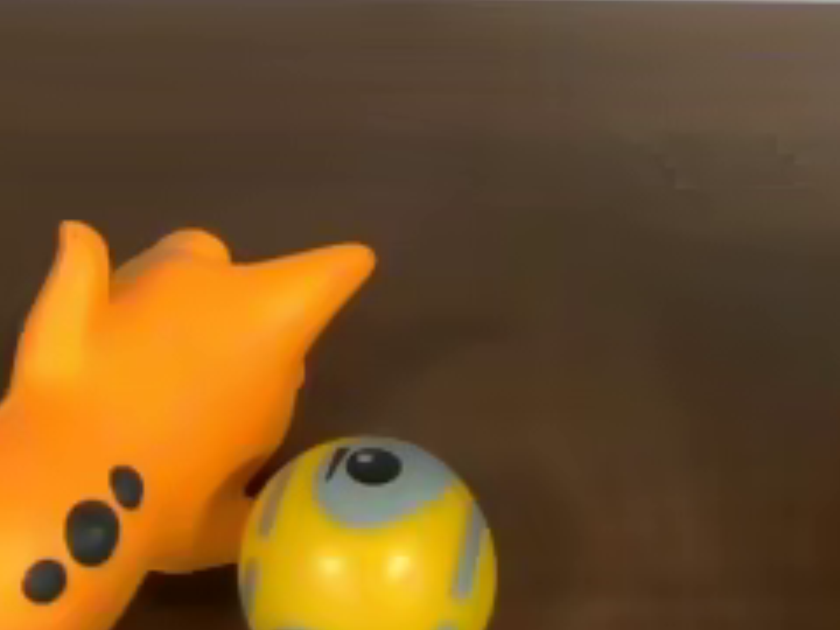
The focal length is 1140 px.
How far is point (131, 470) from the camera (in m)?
0.262
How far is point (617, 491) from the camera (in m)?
0.317
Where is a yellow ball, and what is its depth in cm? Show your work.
Location: (362, 568)
Edges: (239, 570), (495, 570)
Apparent size = 495 − 239 = 256 px
Real size ≈ 5.6 cm
Depth = focal length × real size ÷ apparent size = 1140 × 5.6 ÷ 256 = 24.9 cm
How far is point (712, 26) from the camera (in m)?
0.585
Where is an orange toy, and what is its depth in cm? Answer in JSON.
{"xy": [99, 474], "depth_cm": 25.6}
